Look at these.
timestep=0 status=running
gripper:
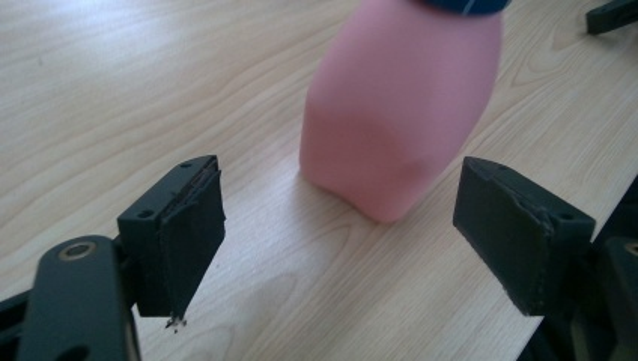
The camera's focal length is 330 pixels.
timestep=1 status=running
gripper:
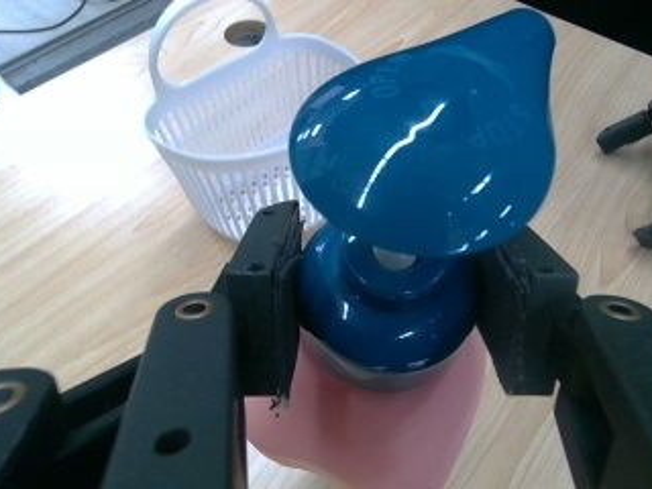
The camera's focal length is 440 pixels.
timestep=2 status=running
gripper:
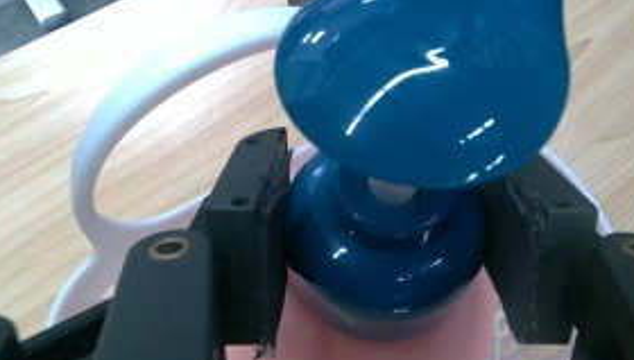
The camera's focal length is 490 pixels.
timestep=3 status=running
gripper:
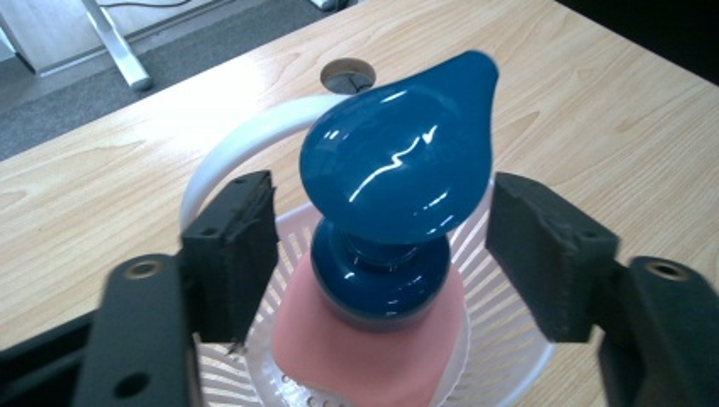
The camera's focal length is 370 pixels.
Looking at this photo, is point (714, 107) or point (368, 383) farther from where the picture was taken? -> Point (714, 107)
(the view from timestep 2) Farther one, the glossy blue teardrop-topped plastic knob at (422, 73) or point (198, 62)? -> Point (198, 62)
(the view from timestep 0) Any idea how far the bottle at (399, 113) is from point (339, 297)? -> Approximately 0.094 meters
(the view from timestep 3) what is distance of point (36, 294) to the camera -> Approximately 0.223 meters
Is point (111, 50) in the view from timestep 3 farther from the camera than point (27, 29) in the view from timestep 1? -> No
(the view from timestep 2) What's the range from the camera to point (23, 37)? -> Approximately 1.258 meters
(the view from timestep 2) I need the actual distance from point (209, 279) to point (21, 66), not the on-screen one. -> Approximately 0.295 meters
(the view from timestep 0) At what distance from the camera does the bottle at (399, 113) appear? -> Approximately 0.118 meters
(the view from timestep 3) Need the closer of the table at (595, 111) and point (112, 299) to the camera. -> Point (112, 299)
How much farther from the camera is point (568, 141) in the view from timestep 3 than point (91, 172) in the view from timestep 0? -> 0.111 meters
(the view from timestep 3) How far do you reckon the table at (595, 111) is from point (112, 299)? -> Approximately 0.355 meters
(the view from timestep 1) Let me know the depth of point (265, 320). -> Approximately 0.078 meters
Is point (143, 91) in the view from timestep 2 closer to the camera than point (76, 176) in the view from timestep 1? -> Yes
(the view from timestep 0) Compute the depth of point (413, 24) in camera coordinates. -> Approximately 0.104 meters
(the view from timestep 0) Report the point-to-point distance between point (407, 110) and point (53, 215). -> Approximately 0.177 meters
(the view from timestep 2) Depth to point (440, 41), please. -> Approximately 0.049 meters
